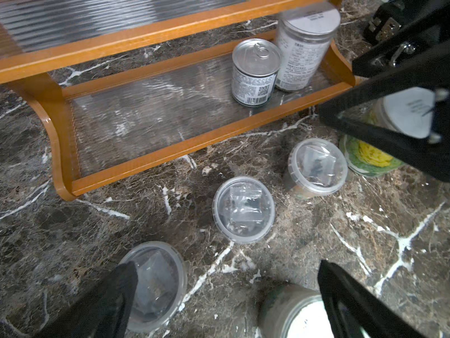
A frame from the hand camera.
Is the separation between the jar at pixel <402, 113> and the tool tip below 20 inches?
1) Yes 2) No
1)
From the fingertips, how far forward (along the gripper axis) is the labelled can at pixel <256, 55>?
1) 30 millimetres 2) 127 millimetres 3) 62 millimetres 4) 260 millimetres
4)
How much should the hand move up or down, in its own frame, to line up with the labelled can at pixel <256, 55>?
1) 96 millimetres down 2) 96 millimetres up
2)
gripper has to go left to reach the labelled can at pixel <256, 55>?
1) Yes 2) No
2)
